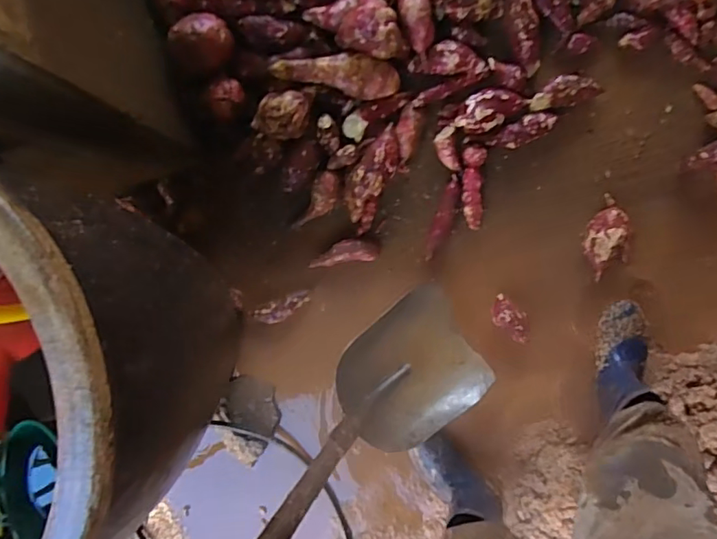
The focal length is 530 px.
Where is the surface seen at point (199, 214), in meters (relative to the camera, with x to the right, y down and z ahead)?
(-0.382, -0.133, 1.266)

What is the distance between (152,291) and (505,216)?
2.532 feet

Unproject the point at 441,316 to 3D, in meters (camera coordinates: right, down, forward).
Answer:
(0.180, 0.102, 1.137)

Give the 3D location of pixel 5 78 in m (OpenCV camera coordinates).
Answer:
(-0.483, -0.261, 0.721)

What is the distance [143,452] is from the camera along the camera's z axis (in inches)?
25.52

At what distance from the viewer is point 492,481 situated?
1150 millimetres

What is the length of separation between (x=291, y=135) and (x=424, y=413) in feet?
2.076

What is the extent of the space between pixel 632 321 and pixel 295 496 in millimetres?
764

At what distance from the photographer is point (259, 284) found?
1.307m

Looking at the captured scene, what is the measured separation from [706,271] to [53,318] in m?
1.183

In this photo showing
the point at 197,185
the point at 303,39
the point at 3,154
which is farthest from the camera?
the point at 197,185

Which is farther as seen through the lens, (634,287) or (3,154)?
(634,287)

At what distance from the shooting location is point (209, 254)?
1.302 m

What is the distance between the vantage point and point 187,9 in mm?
1065

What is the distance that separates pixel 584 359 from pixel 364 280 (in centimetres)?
51.5

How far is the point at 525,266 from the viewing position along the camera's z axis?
1176mm

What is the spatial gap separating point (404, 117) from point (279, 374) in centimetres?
65.8

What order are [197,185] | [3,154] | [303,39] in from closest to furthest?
[3,154]
[303,39]
[197,185]

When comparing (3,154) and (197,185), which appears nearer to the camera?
(3,154)

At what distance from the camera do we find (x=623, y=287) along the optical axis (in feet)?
3.712

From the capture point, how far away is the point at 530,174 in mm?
1153

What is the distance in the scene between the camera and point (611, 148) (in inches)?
43.94
